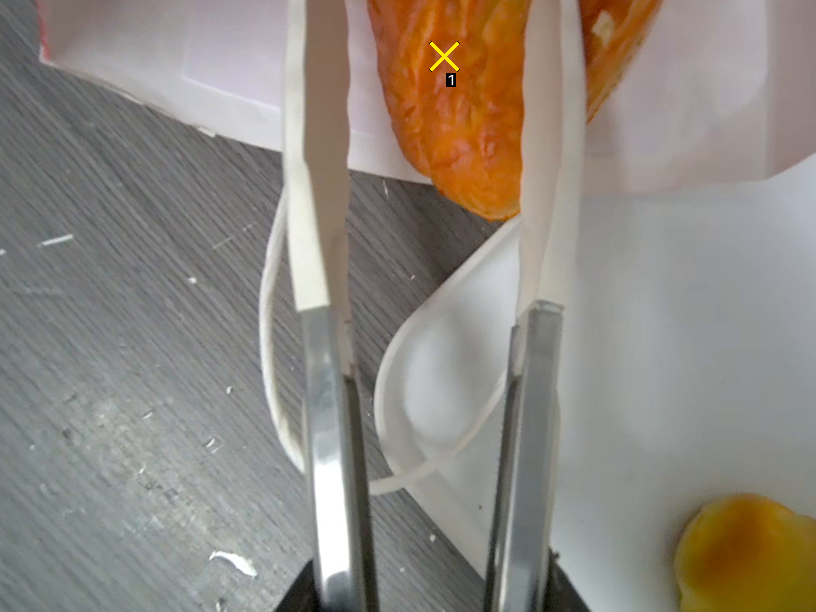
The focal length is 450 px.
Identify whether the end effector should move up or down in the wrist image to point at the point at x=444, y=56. Up
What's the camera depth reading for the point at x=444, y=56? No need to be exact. 0.11 metres
